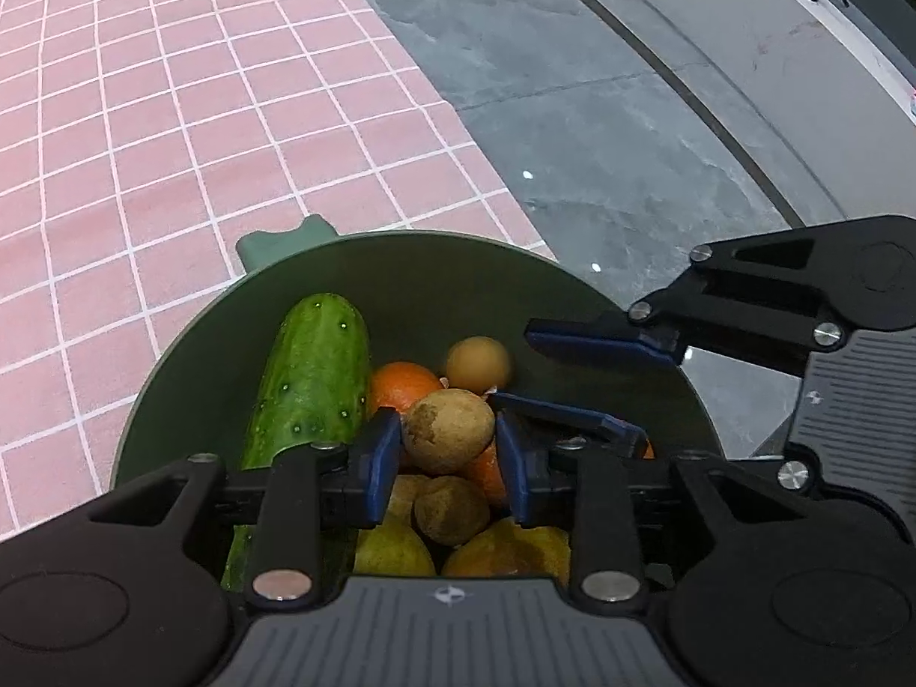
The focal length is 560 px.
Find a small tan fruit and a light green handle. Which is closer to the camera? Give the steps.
Small tan fruit: at (479, 362), depth ~ 21.5 cm
Light green handle: at (284, 238), depth ~ 18.0 cm
Compare the depths: 18.0 < 21.5
Closer to the camera: light green handle
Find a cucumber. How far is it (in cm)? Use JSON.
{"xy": [310, 389], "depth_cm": 15.1}
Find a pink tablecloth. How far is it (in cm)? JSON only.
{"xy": [72, 126], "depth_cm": 28.1}
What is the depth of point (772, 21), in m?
1.06
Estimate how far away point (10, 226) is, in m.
0.24
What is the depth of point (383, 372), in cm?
21.0
